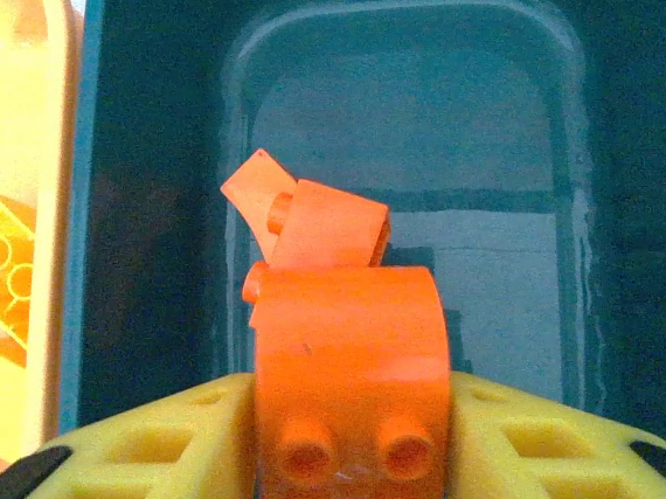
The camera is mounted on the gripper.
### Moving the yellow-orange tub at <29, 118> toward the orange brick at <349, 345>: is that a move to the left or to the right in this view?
Right

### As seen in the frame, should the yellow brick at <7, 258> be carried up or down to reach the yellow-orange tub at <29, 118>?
Up

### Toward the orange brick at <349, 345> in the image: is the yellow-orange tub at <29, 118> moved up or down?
Down

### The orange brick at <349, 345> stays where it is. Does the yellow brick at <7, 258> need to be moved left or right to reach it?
Right

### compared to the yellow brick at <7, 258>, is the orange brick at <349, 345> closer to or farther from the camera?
Closer

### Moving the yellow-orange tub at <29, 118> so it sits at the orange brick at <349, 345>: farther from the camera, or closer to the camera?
Closer

